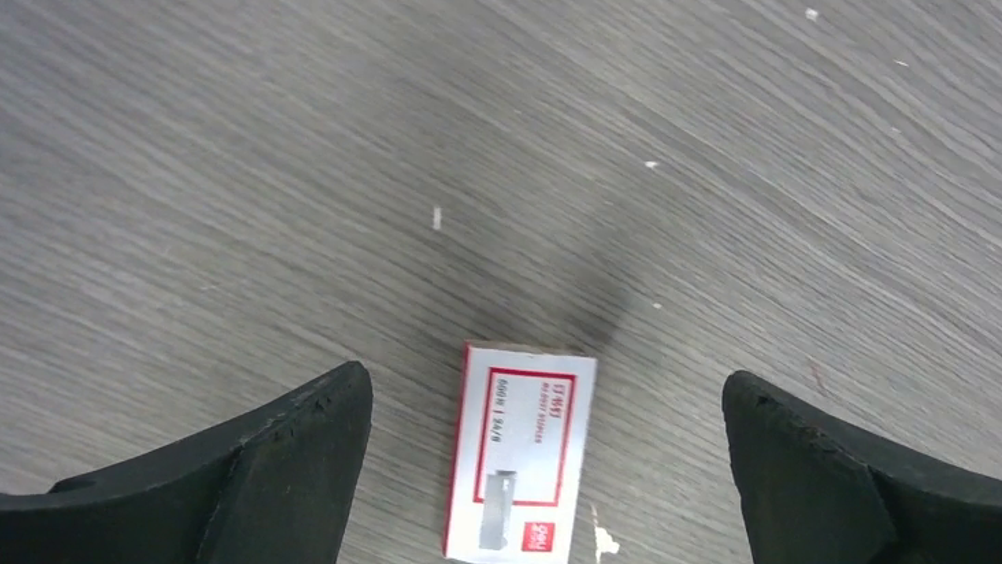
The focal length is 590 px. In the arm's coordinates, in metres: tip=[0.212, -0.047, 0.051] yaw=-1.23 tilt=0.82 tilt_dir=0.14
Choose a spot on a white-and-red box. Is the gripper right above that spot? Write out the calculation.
White-and-red box: at (526, 394)
Where the gripper would land: (525, 366)
Offset right in the picture ≈ 0.001 m
Offset up in the picture ≈ -0.009 m
Picture right, in the arm's axes = (cos(yaw), sin(yaw)) = (cos(-1.23), sin(-1.23)) = (0.334, -0.942)
Picture up, in the arm's axes = (-sin(yaw), cos(yaw)) = (0.942, 0.334)
Move = offset right · picture right + offset up · picture up = 0.001 · (0.334, -0.942) + (-0.009) · (0.942, 0.334) = (-0.008, -0.004) m
Target = tip + move = (0.212, -0.047) + (-0.008, -0.004) = (0.204, -0.051) m
Length of the move = √((-0.008)² + (-0.004)²) = 0.009 m
Lined up (within 0.02 m)? 0.009 < 0.02, so yes
